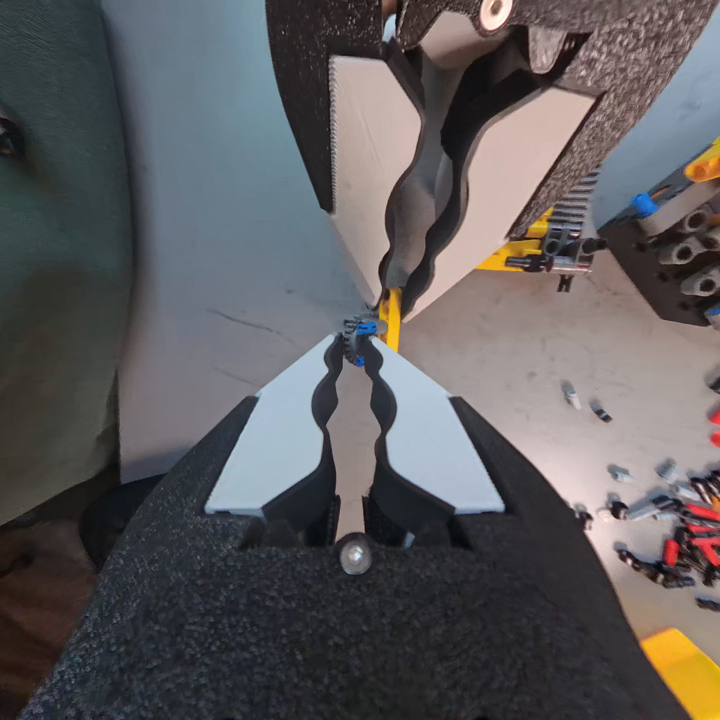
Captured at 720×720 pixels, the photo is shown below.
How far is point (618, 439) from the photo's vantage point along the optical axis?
0.559ft

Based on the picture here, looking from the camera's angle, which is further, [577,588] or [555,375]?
[555,375]

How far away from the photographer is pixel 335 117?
80 millimetres

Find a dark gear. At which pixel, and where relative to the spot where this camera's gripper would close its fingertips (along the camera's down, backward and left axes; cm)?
(353, 339), offset (0.4, 0.8, 0.3)

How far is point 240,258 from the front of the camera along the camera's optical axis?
0.571 ft

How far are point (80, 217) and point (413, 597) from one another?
20.1 centimetres

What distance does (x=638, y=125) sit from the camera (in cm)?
13.1

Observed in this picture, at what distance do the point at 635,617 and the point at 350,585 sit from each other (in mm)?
276

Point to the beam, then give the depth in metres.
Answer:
(391, 317), 0.150 metres

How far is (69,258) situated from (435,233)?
0.169m

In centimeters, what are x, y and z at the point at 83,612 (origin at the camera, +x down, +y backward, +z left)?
(119.4, -142.9, 130.8)

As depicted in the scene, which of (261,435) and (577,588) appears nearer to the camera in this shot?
(577,588)

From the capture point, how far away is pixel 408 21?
6.3 cm

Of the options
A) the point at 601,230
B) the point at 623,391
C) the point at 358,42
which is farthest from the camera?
the point at 623,391

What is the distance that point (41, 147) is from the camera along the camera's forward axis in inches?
5.15

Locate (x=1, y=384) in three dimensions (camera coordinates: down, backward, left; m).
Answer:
(0.011, -0.135, 0.161)

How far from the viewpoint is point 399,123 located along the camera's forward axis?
8.0 cm

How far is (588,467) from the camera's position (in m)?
0.178

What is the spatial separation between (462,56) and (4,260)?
7.42 inches
